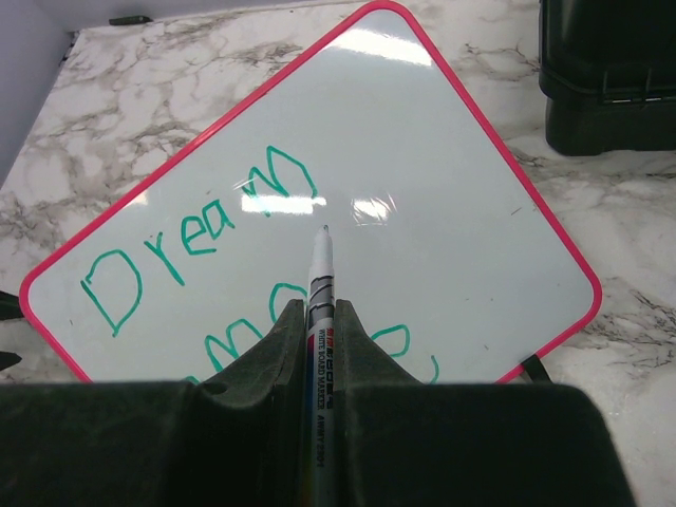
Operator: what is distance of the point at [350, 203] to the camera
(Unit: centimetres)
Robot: Roughly 29.5 cm.
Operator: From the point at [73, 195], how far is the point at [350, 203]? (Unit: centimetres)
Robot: Somewhere around 46.2 cm.
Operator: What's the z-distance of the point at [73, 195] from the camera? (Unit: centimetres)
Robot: About 56.3 cm from the camera.
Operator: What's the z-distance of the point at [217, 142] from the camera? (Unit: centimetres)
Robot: Close to 28.8 cm.
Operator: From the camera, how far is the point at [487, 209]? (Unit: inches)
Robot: 11.9 in from the camera.
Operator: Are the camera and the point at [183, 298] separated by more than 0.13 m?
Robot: yep
